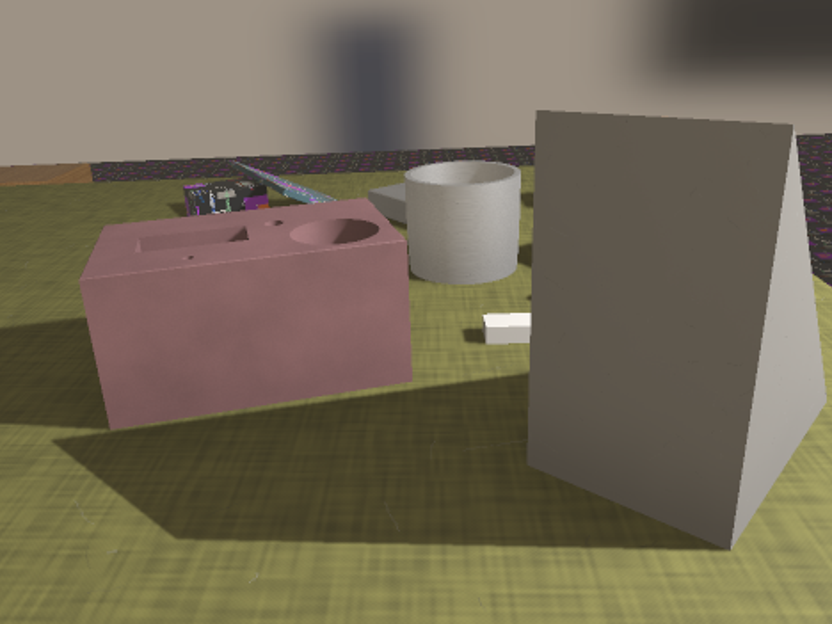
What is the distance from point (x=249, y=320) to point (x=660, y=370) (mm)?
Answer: 171
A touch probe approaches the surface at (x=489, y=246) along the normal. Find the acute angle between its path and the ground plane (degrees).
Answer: 2
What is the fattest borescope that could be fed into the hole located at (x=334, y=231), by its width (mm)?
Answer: 42
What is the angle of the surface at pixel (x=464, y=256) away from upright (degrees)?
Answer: 2
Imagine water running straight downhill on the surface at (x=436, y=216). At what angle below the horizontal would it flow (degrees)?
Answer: 89
